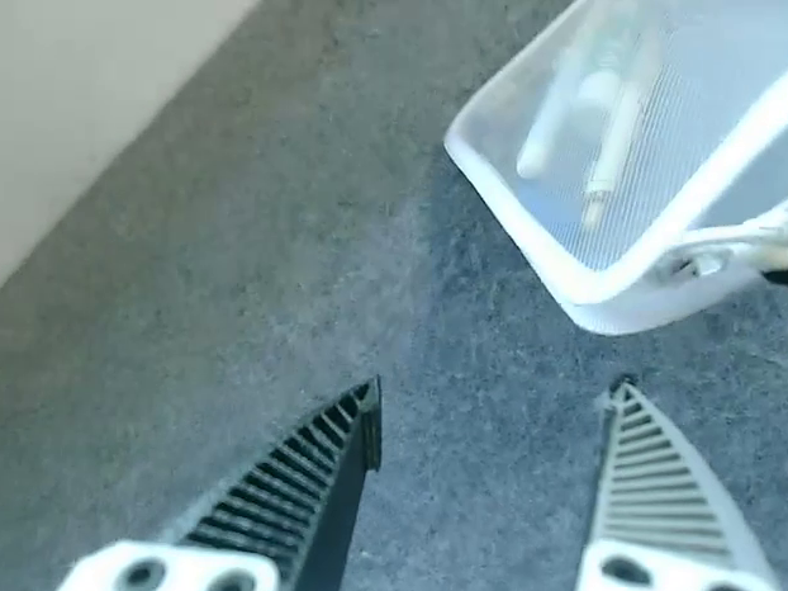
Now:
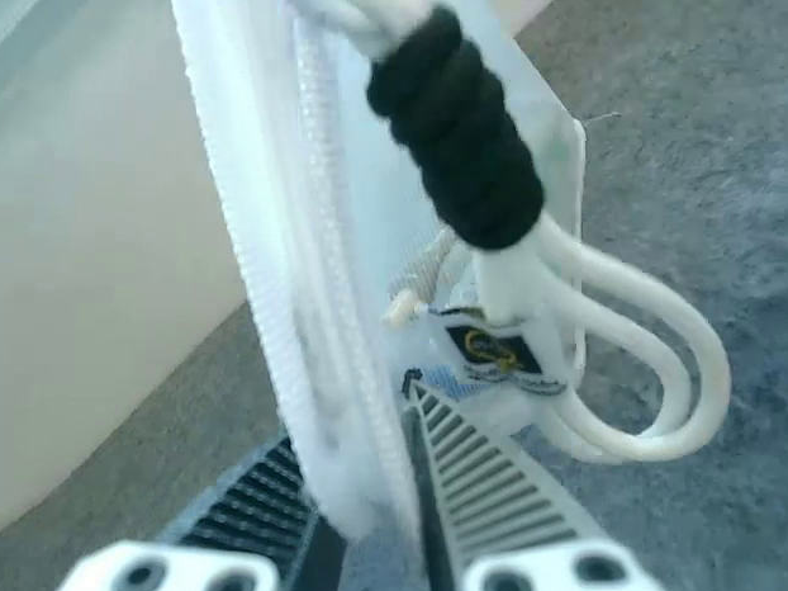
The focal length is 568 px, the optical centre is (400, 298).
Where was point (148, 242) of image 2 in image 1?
[31, 119]
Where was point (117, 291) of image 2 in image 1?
[0, 170]
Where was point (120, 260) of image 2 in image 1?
[2, 138]
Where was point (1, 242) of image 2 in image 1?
out of view
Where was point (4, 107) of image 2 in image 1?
out of view
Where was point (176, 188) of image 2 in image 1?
[58, 60]
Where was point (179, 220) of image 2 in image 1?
[63, 94]
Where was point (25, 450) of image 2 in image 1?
out of view
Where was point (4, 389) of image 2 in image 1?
out of view
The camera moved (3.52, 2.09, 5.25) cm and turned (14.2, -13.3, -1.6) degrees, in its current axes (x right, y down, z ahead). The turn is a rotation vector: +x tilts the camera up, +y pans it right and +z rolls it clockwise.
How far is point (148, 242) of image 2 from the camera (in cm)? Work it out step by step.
In image 1: (31, 119)
Lens distortion: small
With the camera's turn undone = (31, 119) rotated by (-14.2, 13.3, 1.6) degrees = (210, 270)
Shift in x = 210 - 148 = 62 px
Pixels from centre = 210 - 400 = -190 px
Depth = (focal length · move right - pixels from centre · move ahead) / shift = (568 · 3.52 - (-190) · 5.25) / 62 = (1999.36 - (-997.5)) / 62 = 2996.86 / 62 = 48.3 cm
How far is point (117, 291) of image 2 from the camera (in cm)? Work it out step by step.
In image 1: (0, 170)
Lens distortion: small
With the camera's turn undone = (0, 170) rotated by (-14.2, 13.3, 1.6) degrees = (180, 312)
Shift in x = 180 - 117 = 63 px
Pixels from centre = 180 - 400 = -220 px
Depth = (focal length · move right - pixels from centre · move ahead) / shift = (568 · 3.52 - (-220) · 5.25) / 63 = (1999.36 - (-1155)) / 63 = 3154.36 / 63 = 50.1 cm
